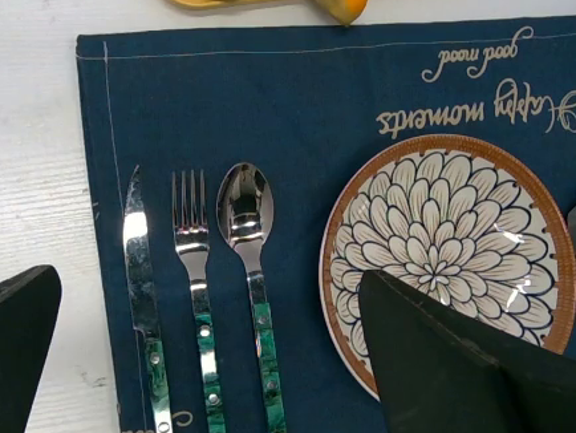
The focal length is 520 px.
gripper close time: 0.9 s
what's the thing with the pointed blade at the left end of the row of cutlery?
it's a table knife.
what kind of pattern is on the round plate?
it has a big flower pattern with lots of layered white petals outlined in dark blue.
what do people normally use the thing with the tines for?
a fork is normally used for picking up food and eating it.
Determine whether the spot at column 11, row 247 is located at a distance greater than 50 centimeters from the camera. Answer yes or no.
No.
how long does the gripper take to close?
it takes 0.9 s to close.
